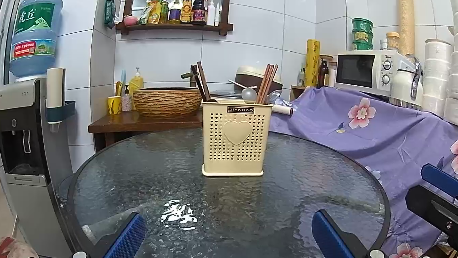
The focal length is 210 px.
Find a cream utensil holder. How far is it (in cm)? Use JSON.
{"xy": [237, 140], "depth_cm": 42.3}
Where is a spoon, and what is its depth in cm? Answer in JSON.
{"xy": [249, 94], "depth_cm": 46.4}
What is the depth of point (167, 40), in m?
1.19
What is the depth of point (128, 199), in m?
0.34
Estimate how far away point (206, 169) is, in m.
0.44
